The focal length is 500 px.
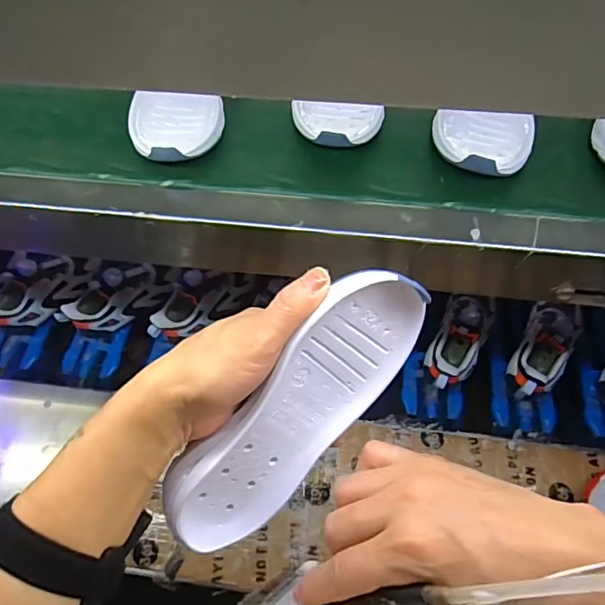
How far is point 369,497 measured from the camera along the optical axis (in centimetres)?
26.6

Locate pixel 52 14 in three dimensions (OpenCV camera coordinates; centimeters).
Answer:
(-46.4, -53.4, 92.7)

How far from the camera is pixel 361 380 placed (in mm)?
352

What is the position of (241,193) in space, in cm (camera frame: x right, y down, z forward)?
(-5.4, -9.7, 44.6)

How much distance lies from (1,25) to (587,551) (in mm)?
1139

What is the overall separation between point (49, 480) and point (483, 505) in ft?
0.756

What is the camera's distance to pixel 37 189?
45.0 cm

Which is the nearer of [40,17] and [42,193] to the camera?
[42,193]

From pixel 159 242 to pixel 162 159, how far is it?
17.72 inches

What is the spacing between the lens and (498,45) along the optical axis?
48.2 cm

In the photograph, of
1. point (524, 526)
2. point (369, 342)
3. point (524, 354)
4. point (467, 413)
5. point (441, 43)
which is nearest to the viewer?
point (524, 526)

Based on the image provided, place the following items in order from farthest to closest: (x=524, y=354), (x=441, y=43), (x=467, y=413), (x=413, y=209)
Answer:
1. (x=467, y=413)
2. (x=524, y=354)
3. (x=441, y=43)
4. (x=413, y=209)

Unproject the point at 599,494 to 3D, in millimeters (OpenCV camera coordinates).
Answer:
(366, 236, 614)

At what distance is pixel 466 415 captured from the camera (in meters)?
0.865

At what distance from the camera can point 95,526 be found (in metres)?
0.275

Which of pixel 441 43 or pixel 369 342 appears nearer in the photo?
pixel 369 342

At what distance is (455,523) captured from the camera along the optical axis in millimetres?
237

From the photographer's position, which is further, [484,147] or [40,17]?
[40,17]

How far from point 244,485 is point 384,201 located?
10.19 inches

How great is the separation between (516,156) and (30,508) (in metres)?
0.438

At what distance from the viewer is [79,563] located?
26.9cm

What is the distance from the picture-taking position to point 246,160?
47.1 centimetres

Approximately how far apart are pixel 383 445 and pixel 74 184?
13.97 inches
